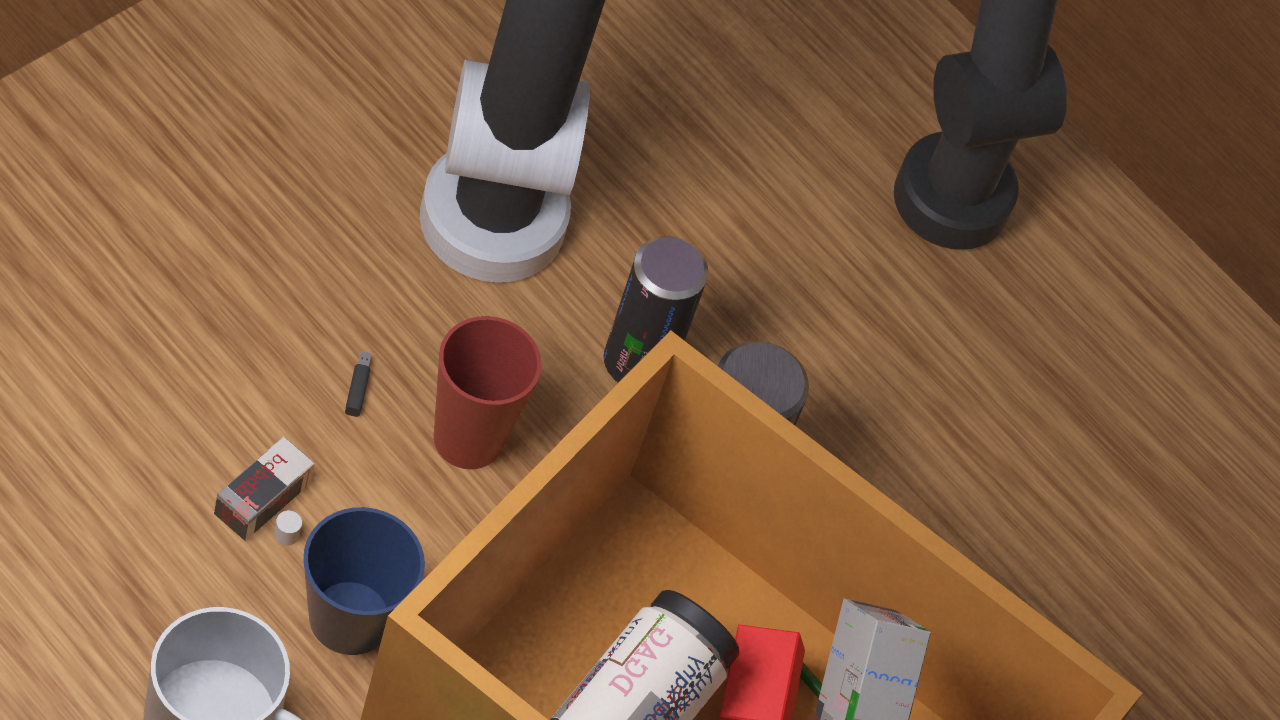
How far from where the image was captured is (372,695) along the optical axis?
2351 millimetres

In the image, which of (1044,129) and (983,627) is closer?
(983,627)

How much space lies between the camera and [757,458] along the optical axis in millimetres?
2421

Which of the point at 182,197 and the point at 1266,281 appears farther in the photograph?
the point at 1266,281

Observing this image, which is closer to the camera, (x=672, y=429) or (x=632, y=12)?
(x=672, y=429)

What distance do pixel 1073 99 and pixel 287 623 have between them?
1.458m

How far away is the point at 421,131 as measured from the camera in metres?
2.670

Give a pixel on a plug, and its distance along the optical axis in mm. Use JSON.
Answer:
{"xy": [358, 385], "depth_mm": 2530}

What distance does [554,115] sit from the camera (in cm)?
245.8

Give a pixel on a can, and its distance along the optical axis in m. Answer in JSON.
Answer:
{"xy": [655, 301], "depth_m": 2.480}

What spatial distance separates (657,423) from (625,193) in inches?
10.39

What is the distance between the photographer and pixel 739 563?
8.271 feet

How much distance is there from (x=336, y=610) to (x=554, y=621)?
7.15 inches

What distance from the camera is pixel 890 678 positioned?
2.260 meters

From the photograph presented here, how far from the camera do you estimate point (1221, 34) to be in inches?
146.50

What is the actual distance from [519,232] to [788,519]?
1.040ft

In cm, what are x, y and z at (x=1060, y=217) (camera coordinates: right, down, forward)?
(32.5, -11.0, 273.8)

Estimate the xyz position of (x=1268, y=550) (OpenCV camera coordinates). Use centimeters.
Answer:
(46.3, 14.0, 261.2)

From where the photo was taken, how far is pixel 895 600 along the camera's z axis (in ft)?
7.955
